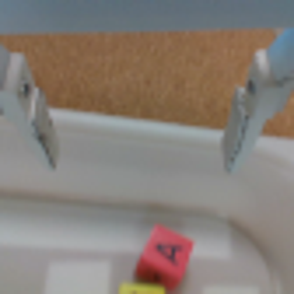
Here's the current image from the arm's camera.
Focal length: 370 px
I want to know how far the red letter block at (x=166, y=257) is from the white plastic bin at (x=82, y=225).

about 84 mm

